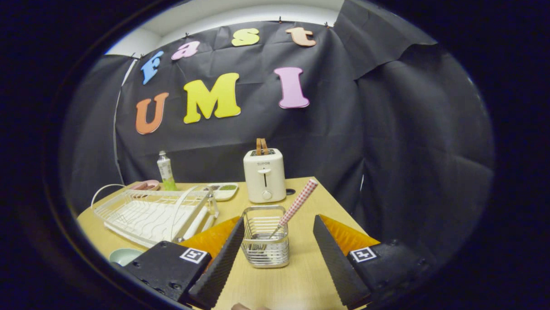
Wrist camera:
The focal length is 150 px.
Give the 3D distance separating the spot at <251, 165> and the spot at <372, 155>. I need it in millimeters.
671 mm
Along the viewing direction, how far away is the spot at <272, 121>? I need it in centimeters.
74.8 cm
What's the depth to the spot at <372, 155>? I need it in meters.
0.693 m
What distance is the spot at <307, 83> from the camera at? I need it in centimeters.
72.8 cm
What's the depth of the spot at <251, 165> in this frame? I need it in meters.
0.418 m
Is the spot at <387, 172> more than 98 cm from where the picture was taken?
no
